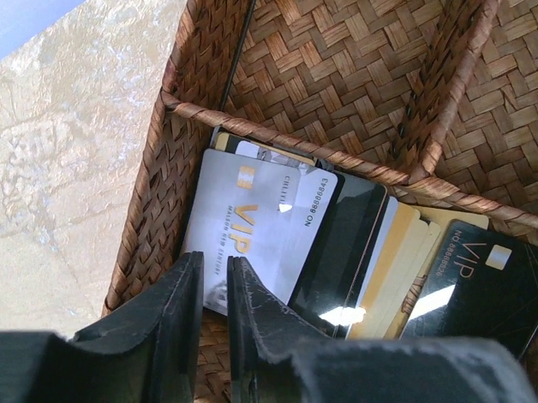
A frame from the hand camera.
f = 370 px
<question>Determine the axial distance between the fingertips and the dark card seen at x=494, y=276.</question>
<answer>~1 centimetre</answer>
<question>Should the TCP slide left or right to align with the dark card seen at x=494, y=276?</question>
<answer>Right</answer>
<question>From the wrist camera view, is the basket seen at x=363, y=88 on the gripper's left side? (Y/N)</question>
<answer>N</answer>
<question>If we only count the gripper's forward direction, how far is the basket from the fingertips?</question>
<answer>~9 centimetres</answer>
